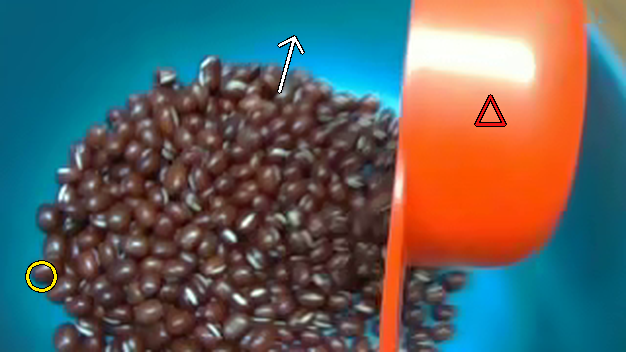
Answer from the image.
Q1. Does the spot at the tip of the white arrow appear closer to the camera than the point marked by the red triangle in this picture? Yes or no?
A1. no

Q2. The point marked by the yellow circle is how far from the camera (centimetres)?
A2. 16.7

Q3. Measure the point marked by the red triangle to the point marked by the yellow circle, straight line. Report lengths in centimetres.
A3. 12.4

